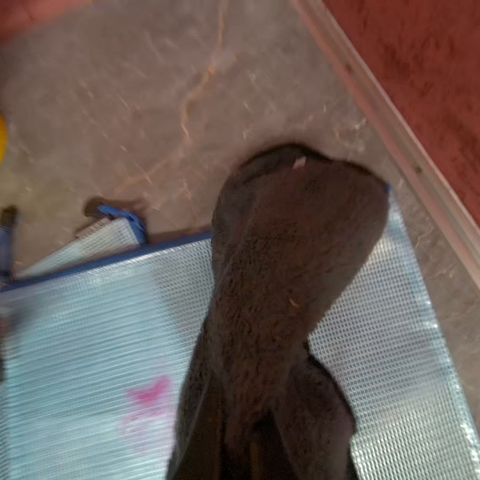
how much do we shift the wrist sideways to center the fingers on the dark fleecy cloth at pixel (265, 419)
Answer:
Right: 0.7 cm.
